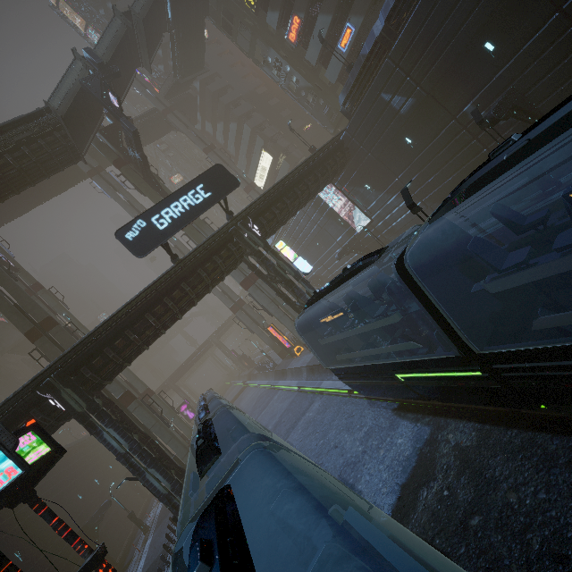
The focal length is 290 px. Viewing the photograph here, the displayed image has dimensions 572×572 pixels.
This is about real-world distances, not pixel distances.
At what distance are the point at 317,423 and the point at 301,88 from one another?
127ft

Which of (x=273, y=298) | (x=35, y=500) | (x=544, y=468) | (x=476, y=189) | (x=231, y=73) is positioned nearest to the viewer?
(x=476, y=189)

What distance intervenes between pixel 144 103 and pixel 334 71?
227 ft

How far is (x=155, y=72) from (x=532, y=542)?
224 ft

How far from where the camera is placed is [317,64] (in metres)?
34.4

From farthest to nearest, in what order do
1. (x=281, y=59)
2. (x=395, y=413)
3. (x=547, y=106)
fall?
(x=281, y=59) > (x=547, y=106) > (x=395, y=413)

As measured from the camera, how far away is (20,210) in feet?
132

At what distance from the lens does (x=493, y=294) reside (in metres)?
6.87

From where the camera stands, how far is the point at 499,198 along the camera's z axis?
19.4m

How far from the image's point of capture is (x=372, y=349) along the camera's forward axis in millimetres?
10031

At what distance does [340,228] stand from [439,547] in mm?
29265

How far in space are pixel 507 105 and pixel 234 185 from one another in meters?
15.6

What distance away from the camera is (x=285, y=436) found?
21062 millimetres

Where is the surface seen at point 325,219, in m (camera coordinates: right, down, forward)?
(4.66, -7.81, 33.53)

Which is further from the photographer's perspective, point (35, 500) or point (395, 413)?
point (395, 413)

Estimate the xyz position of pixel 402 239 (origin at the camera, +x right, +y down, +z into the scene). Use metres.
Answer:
(11.60, -4.67, 28.45)

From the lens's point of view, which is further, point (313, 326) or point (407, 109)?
point (407, 109)

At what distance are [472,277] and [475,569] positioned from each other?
21.5ft

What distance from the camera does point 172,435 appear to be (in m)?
23.7

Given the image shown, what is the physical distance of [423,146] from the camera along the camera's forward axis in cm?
2128

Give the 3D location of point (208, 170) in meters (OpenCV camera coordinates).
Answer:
(-4.81, -7.21, 17.81)

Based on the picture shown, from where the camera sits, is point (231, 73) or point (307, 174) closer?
point (307, 174)

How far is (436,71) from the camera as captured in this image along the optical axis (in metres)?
17.6
